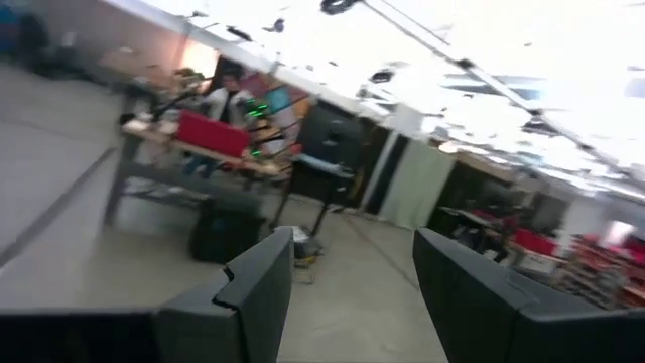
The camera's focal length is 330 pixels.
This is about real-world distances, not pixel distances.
> Quick check: how far is the point at (221, 262) from the point at (226, 316)? Reply in plain English.
The Euclidean distance from the point at (221, 262) to the point at (226, 316) measures 250.7 cm.
> What is the depth value of the point at (85, 325)? Reply in plain English.
The point at (85, 325) has a depth from the camera of 3.5 cm.
> How much distance separates the camera from the point at (487, 275)? Reply in plain English.
The estimated depth of the point at (487, 275) from the camera is 7.1 cm.
> How much is the distance from the point at (450, 318) to the point at (487, 275)? Reply in plain English.
From the point at (450, 318) to the point at (487, 275) it is 1.7 cm.
